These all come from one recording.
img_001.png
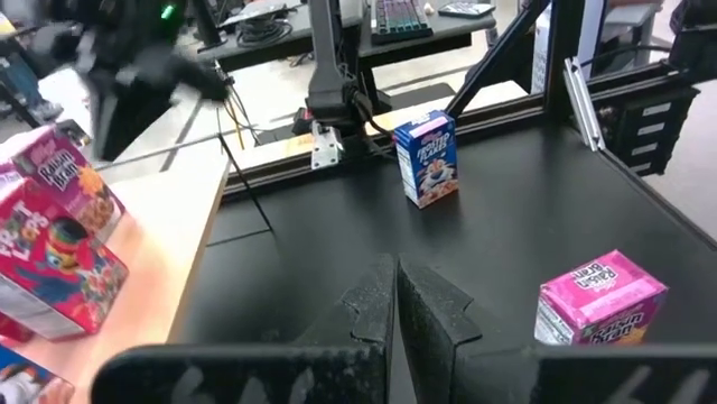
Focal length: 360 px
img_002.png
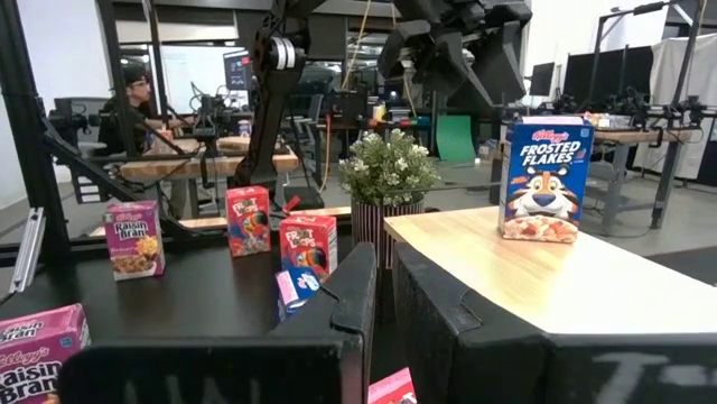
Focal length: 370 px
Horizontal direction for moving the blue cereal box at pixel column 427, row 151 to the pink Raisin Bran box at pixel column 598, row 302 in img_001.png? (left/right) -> Right
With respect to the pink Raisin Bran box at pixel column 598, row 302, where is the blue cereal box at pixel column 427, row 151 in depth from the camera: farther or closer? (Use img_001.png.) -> Farther
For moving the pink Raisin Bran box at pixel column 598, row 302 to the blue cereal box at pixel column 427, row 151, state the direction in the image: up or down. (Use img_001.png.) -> Up
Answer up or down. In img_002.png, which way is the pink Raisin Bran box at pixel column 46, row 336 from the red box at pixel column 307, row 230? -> Down
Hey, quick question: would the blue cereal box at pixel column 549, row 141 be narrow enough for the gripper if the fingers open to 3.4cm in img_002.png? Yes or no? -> No
